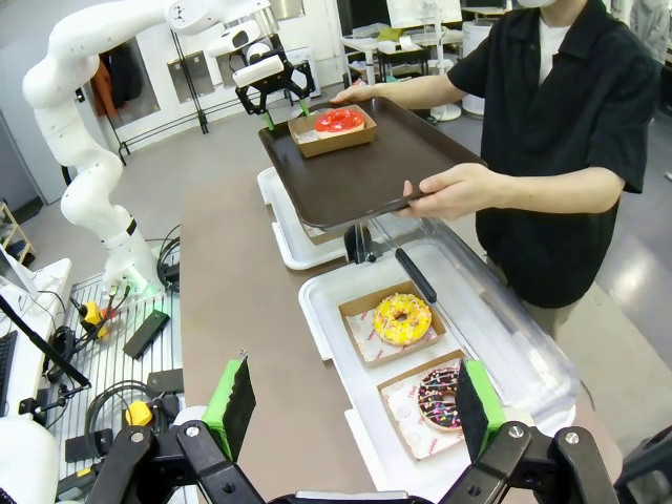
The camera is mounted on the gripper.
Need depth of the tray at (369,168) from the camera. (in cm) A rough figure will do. 59 cm
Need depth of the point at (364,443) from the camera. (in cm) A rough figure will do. 48 cm
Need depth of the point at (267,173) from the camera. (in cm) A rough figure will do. 107 cm
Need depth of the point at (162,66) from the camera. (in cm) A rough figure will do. 347 cm
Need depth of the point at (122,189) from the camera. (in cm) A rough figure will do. 322 cm
